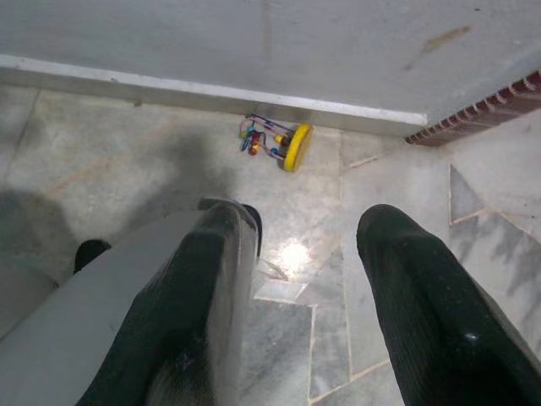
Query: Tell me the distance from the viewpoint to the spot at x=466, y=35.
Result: around 14 inches
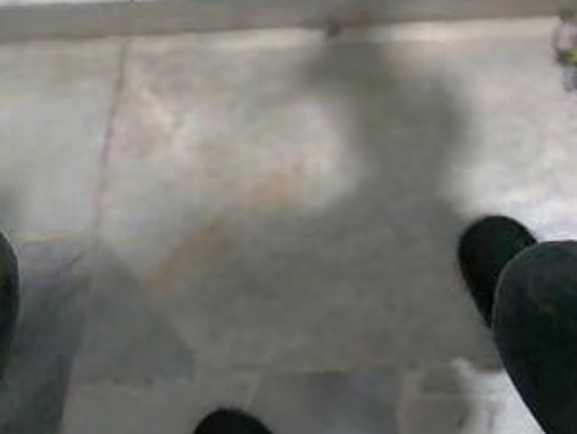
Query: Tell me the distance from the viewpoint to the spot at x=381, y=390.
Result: around 27 inches
